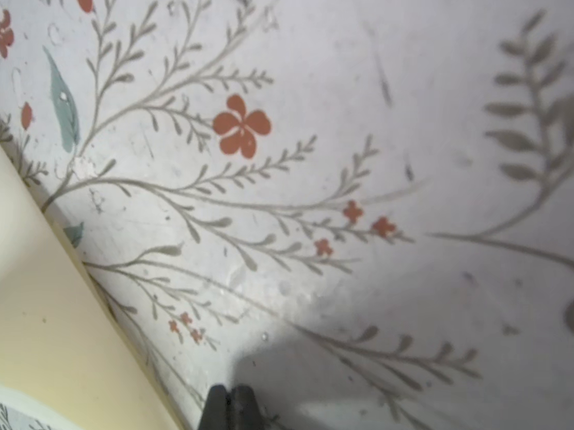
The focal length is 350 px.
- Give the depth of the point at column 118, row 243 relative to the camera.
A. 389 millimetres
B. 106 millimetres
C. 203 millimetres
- B
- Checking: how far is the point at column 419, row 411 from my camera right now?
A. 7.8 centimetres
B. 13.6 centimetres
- A
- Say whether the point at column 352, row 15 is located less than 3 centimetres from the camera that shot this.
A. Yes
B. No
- B
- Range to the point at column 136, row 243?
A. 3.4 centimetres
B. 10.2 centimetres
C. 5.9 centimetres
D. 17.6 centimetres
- B
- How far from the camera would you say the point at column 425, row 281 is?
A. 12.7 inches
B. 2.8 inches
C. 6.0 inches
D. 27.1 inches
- B
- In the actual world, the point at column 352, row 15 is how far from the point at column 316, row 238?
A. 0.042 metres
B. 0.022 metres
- A
